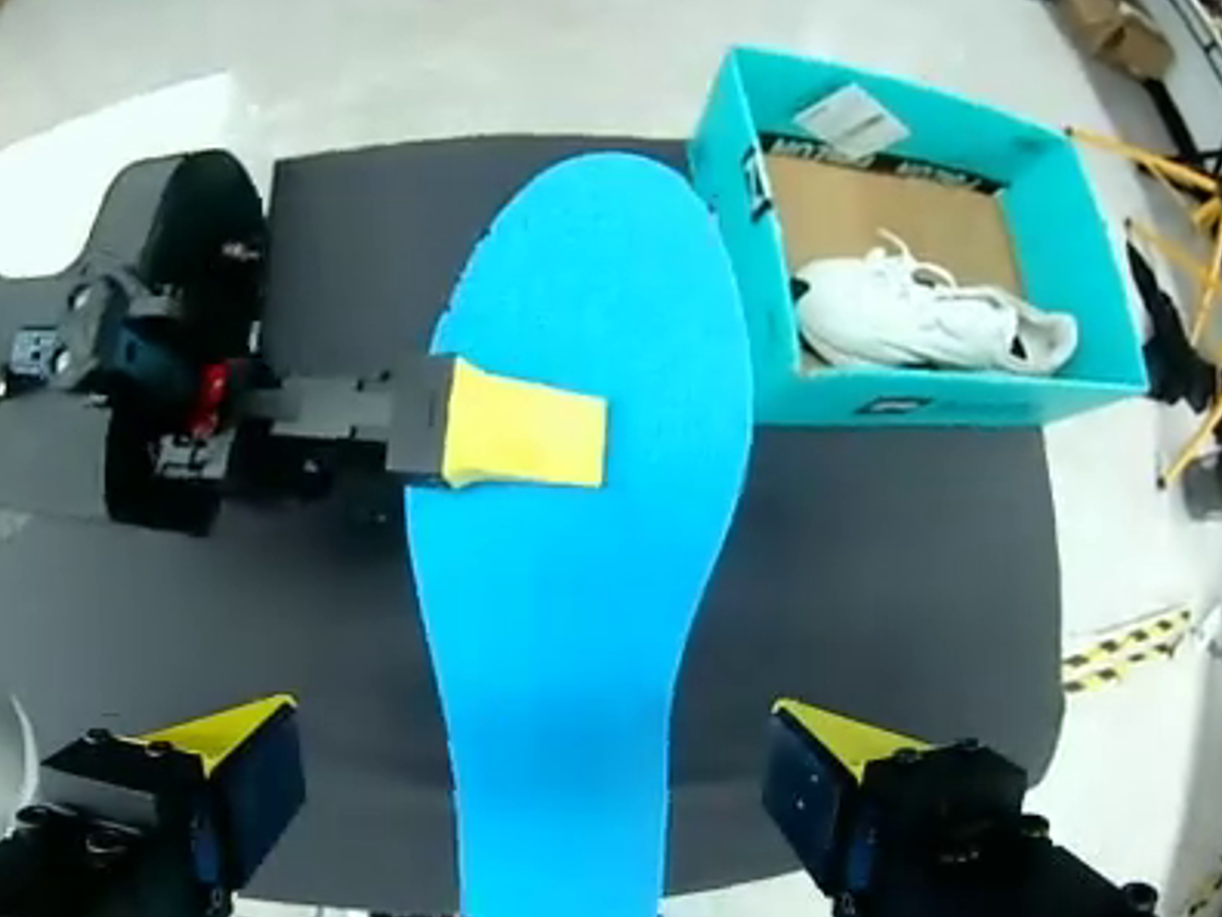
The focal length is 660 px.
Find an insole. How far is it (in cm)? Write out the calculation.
Location: (566, 588)
Endpoints: (408, 546), (703, 599)
Apparent size = √((703 - 408)² + (599 - 546)²) = 300 px
Actual size ≈ 7.5 cm
Distance from the camera = focal length × actual size / apparent size = 660 × 7.5 / 300 = 16.5 cm
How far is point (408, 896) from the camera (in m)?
0.477
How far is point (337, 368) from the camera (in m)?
0.538
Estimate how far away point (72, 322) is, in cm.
9.6
